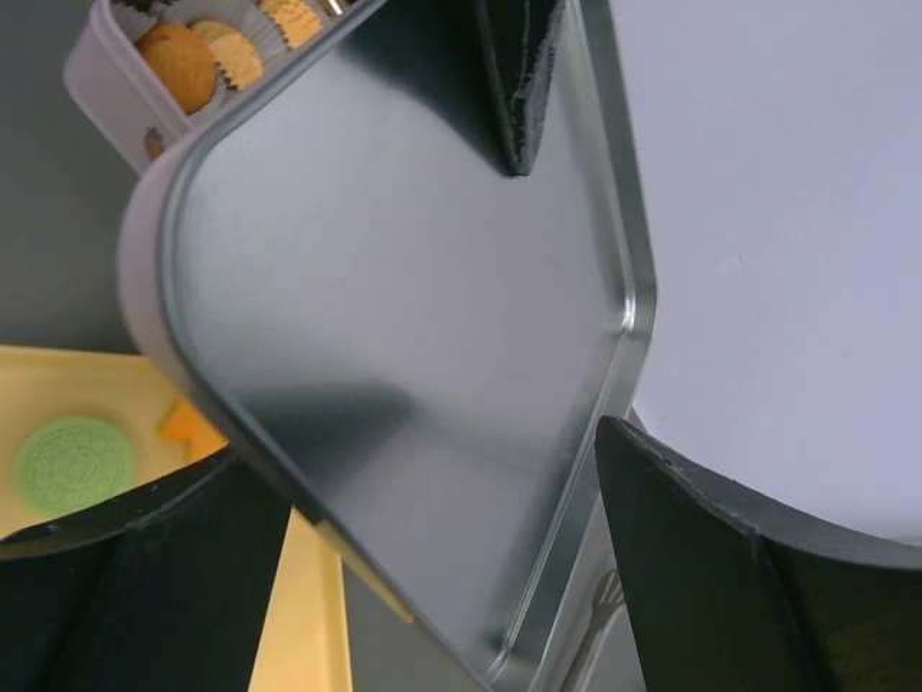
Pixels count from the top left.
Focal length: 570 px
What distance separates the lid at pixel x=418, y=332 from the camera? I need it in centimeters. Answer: 13.2 centimetres
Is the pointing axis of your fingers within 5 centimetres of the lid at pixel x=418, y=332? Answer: Yes
